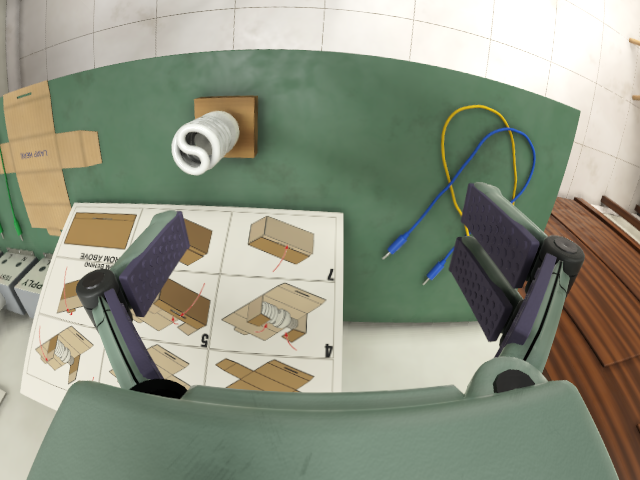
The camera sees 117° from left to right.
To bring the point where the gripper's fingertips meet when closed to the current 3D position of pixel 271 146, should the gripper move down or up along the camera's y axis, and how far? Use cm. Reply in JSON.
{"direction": "up", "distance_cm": 10.6}

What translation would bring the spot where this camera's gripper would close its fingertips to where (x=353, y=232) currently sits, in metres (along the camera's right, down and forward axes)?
(0.044, -0.005, 0.290)

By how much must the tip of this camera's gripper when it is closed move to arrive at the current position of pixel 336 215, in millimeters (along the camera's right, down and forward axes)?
(20, -26, 267)

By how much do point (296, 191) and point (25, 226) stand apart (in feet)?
1.775

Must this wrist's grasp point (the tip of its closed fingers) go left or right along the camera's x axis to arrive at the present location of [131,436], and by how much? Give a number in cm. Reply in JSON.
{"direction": "left", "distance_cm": 2.5}

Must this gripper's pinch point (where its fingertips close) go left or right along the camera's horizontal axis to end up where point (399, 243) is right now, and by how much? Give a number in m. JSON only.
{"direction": "right", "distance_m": 0.107}

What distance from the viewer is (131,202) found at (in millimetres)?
395

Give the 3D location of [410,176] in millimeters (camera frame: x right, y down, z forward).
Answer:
(114, -80, 378)

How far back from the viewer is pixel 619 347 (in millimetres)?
414

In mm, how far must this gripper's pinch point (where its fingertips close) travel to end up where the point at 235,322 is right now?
235

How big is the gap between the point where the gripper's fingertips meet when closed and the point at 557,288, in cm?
9.2

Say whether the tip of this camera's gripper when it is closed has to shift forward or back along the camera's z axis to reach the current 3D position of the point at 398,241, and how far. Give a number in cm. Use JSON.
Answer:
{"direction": "forward", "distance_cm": 28.5}

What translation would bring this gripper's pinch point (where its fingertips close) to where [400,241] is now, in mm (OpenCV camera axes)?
(108, 7, 284)

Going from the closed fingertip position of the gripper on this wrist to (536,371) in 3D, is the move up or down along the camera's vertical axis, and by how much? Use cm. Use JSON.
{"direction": "down", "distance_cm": 2.7}

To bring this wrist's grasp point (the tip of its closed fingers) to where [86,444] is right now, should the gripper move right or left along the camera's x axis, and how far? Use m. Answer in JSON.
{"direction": "left", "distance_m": 0.032}

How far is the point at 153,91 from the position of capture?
31.7 cm

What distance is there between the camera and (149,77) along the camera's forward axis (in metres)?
0.307

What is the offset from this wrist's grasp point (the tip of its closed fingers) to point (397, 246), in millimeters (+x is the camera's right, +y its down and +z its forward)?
(105, 14, 288)
